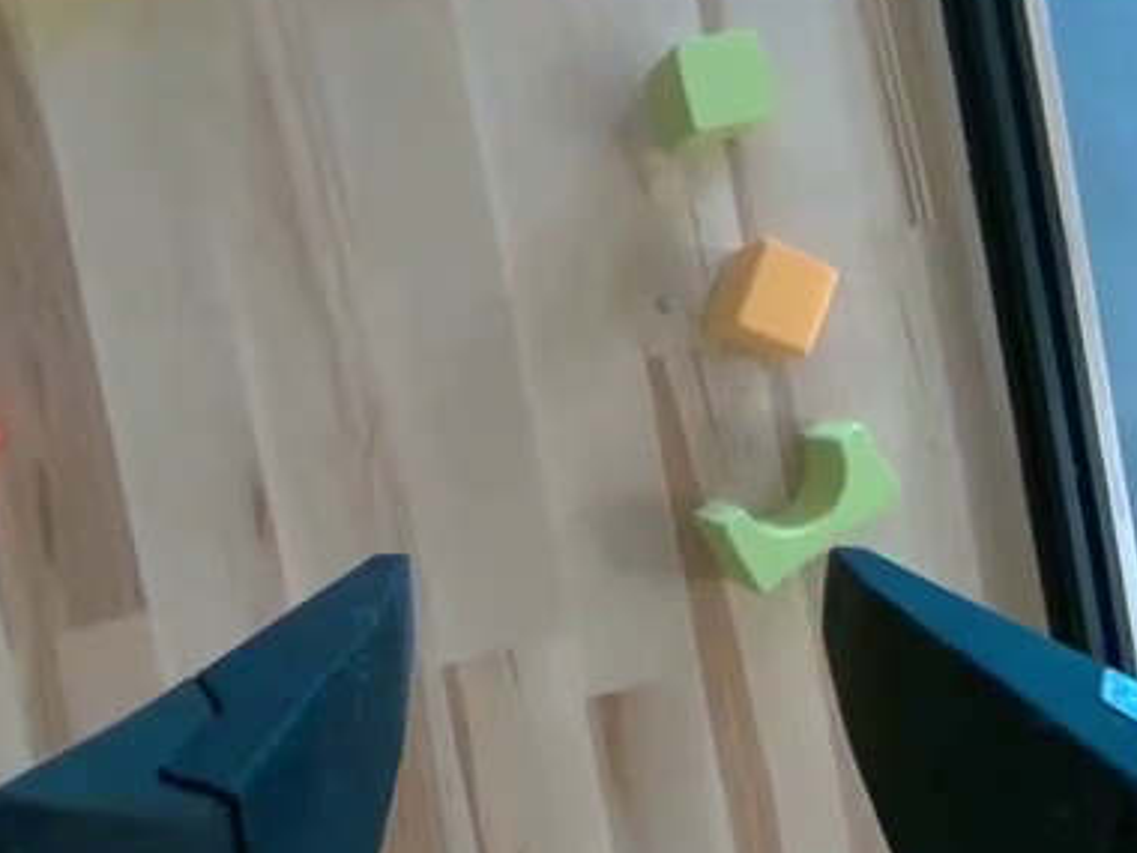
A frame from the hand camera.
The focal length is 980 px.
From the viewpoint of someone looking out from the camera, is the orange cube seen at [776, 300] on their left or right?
right

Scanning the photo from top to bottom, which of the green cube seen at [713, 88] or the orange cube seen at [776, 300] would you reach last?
the orange cube

